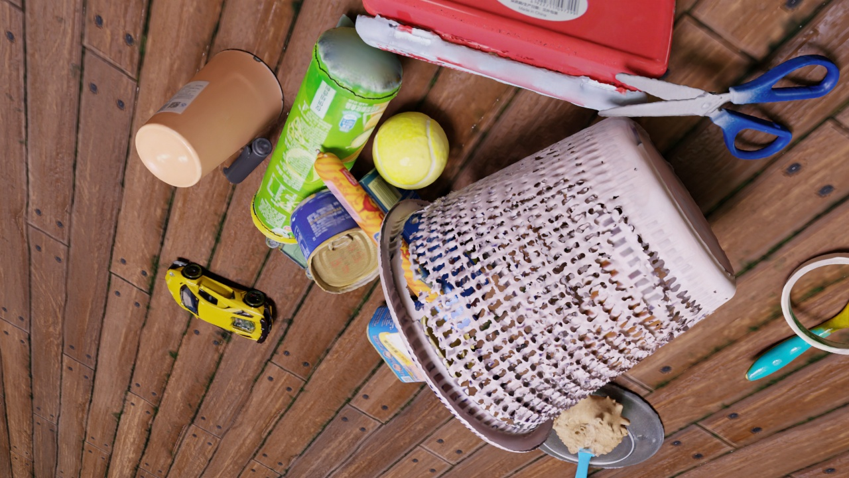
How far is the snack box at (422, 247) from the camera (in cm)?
54.8
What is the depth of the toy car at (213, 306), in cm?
77.6
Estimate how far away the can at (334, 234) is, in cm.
57.7
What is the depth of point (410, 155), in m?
0.484
